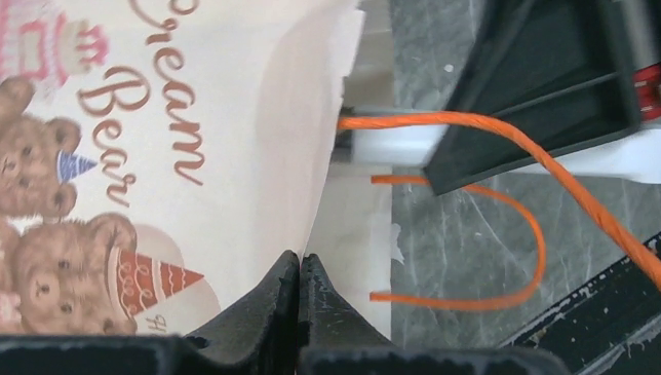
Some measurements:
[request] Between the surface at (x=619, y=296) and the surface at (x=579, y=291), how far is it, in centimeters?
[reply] 4.1 centimetres.
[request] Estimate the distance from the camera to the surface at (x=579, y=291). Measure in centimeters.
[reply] 39.0 centimetres.
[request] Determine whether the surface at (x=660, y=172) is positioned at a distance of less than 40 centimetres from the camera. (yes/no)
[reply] Yes.
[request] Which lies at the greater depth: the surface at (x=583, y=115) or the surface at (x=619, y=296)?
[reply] The surface at (x=619, y=296).
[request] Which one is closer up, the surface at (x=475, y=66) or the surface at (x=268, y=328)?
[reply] The surface at (x=268, y=328).
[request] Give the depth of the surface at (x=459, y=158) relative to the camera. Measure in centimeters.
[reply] 18.7 centimetres.
